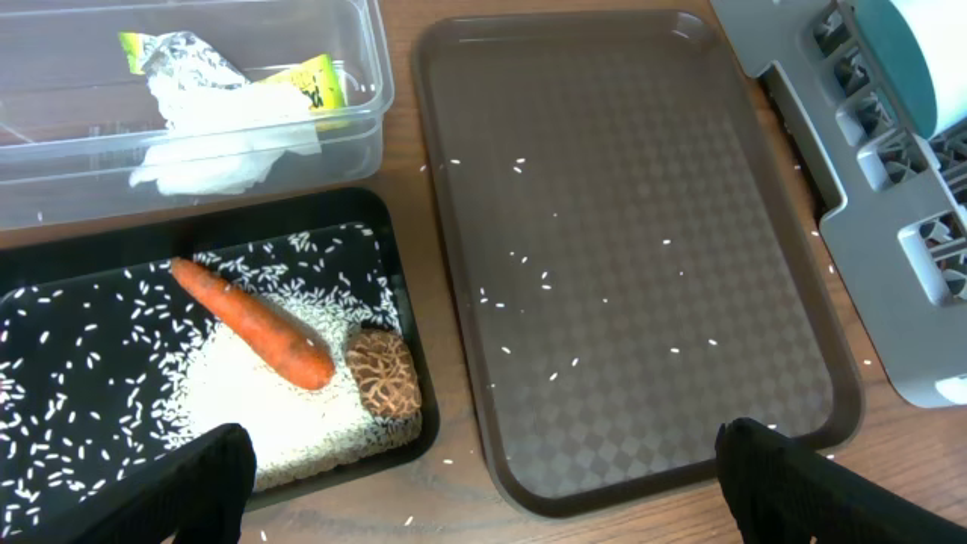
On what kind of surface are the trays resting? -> A brown wooden-looking tabletop
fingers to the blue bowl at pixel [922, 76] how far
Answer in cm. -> 39.6 centimetres
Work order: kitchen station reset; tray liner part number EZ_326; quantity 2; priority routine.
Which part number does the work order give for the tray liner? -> EZ_326
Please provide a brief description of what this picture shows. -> Two dark trays lie side by side, one holding scattered white grains, an orange carrot and a brown patterned object and the other nearly empty, with a clear container of crumpled wrappers and a grey rack nearby.
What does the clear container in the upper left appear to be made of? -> Transparent plastic
